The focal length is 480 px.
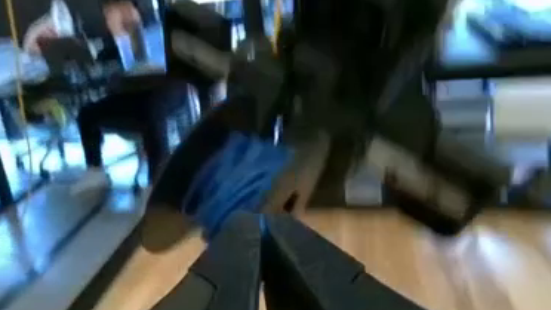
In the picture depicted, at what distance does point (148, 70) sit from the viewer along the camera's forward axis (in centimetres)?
208.7

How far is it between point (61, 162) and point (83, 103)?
78.0 cm

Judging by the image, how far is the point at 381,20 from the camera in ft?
0.659

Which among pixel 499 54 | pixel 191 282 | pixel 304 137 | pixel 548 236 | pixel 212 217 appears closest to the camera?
pixel 191 282

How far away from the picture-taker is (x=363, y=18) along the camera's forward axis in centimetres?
20.5

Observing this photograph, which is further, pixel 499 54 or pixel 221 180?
pixel 499 54

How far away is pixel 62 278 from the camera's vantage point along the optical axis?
211.5cm

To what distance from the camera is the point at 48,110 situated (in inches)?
131.84

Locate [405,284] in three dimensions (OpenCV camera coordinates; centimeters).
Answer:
(14.0, 14.2, 55.4)

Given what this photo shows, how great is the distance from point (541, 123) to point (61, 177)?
3.192 metres

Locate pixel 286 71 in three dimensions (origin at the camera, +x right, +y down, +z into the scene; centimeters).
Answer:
(0.4, -3.9, 23.2)

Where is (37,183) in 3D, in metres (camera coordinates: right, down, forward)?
(-1.690, 0.201, 3.206)

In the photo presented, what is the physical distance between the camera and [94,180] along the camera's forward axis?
3.036m

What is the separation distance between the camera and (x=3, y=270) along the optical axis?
86.40 inches

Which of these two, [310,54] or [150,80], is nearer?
[310,54]

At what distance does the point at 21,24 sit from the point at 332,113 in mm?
3918

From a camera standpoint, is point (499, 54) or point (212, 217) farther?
point (499, 54)

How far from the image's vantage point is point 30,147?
3.486 m

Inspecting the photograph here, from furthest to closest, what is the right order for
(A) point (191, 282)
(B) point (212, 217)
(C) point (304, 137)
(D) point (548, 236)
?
(D) point (548, 236) > (C) point (304, 137) > (B) point (212, 217) > (A) point (191, 282)

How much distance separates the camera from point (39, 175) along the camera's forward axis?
10.797 feet

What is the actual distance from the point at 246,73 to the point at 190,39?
0.049 metres

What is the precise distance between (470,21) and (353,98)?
4.008ft

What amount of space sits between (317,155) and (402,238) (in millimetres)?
456
